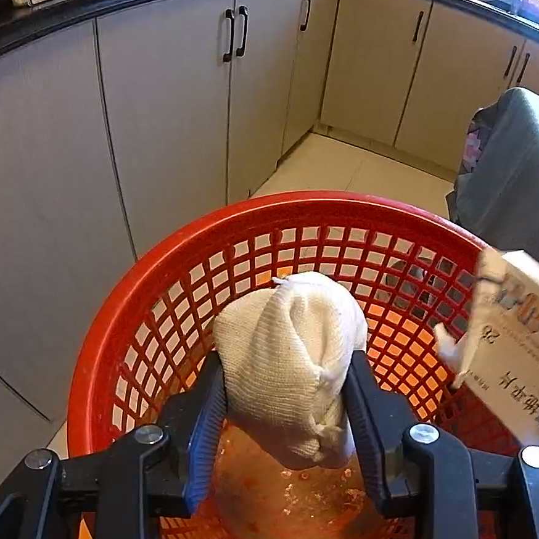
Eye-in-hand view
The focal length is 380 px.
1. I'm about to grab the cloth wad @ 288,341. How wide is it? Answer in inches.
1.4 in
2. How far away does the red basket @ 407,266 sit from the point where this was shot? Answer in inches.
7.7 in
3. What's the camera depth reading for the cloth wad @ 288,341? Answer in inches.
3.9 in
